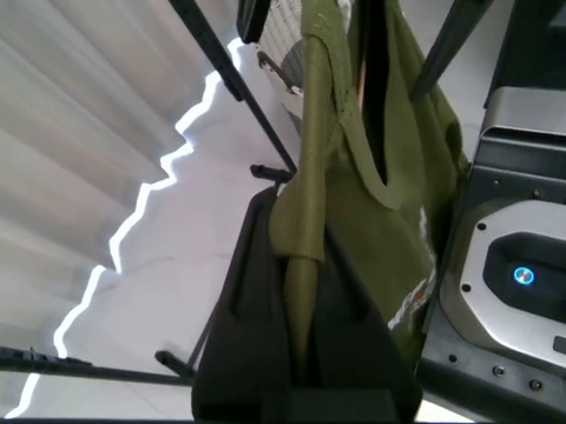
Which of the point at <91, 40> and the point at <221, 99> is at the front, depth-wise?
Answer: the point at <91, 40>
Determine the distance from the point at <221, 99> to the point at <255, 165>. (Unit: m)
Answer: approximately 0.45 m
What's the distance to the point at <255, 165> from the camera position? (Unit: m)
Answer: approximately 1.41 m
